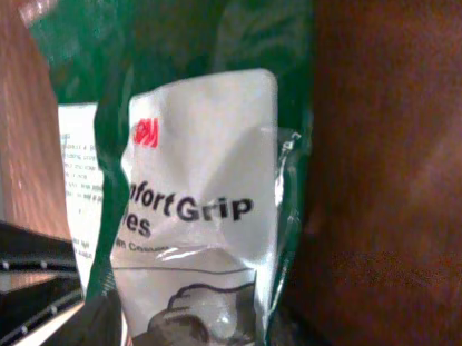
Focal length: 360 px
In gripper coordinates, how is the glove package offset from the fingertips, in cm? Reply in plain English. Relative to the jaws and in their own frame, the glove package is 0.1 cm to the left, 6.2 cm up and 1.9 cm forward.
